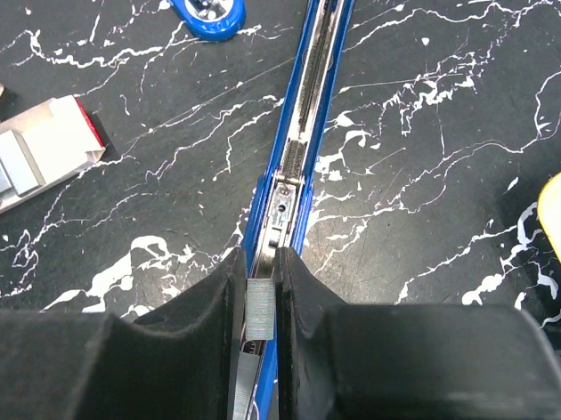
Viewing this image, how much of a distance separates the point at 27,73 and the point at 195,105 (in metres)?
0.102

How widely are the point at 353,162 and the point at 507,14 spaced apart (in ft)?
0.458

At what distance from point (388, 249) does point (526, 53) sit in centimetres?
15.3

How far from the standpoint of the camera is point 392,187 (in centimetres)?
20.6

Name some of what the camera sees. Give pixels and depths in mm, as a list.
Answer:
- short silvery staple strip [260,309]: 143 mm

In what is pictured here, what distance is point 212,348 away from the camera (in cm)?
6.2

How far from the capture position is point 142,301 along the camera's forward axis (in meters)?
0.195

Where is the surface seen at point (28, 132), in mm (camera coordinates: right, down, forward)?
(-145, -45, 201)

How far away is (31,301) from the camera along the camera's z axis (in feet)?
0.633

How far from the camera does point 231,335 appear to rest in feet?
0.294

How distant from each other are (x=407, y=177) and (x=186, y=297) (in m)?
0.160

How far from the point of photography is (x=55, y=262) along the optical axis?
19.6cm

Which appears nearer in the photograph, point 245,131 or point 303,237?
point 303,237

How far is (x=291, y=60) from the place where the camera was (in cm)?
21.3

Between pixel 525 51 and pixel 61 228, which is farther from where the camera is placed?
pixel 525 51

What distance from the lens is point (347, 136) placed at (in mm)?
209

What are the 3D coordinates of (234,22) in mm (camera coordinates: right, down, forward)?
(-27, -111, 208)
